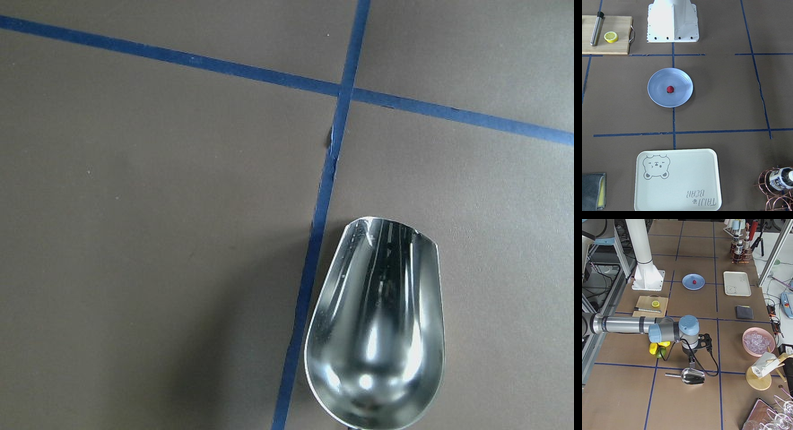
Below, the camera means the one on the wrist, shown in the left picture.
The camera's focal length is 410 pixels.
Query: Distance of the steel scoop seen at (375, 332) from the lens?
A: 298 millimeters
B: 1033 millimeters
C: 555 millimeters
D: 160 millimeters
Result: A
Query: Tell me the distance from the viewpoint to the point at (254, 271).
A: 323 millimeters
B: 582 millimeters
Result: A
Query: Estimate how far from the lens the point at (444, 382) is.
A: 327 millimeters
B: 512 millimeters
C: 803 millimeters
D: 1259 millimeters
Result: A
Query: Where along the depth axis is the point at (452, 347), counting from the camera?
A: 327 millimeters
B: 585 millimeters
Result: A
